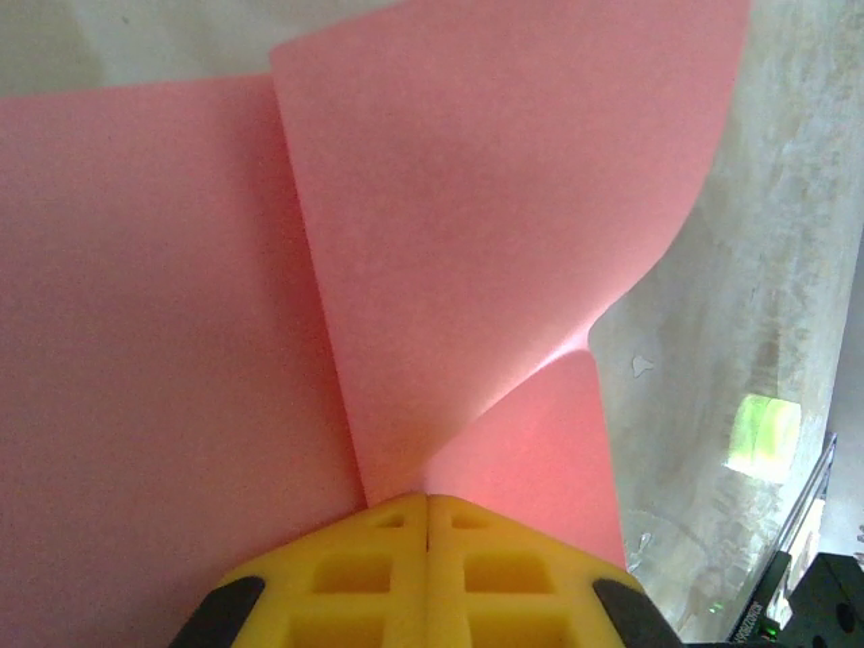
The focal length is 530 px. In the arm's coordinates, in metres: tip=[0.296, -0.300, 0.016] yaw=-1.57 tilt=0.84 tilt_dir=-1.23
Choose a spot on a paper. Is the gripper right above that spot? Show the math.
Paper: pixel (473, 243)
Spot straight below the gripper: (415, 515)
Offset right in the image ≈ 0.006 m
Offset up in the image ≈ 0.049 m
Image right, in the arm's axes = (cos(yaw), sin(yaw)) = (cos(-1.57), sin(-1.57)) = (0.001, -1.000)
Image up, in the arm's axes = (-sin(yaw), cos(yaw)) = (1.000, 0.001)
Move = offset right · image right + offset up · image up = 0.006 · (0.001, -1.000) + 0.049 · (1.000, 0.001) = (0.049, -0.006) m
Goal = tip + move = (0.296, -0.300) + (0.049, -0.006) = (0.345, -0.306) m
Distance to move = √(0.049² + (-0.006)²) = 0.049 m
Lined up (within 0.02 m)? 0.049 ≥ 0.02, so no
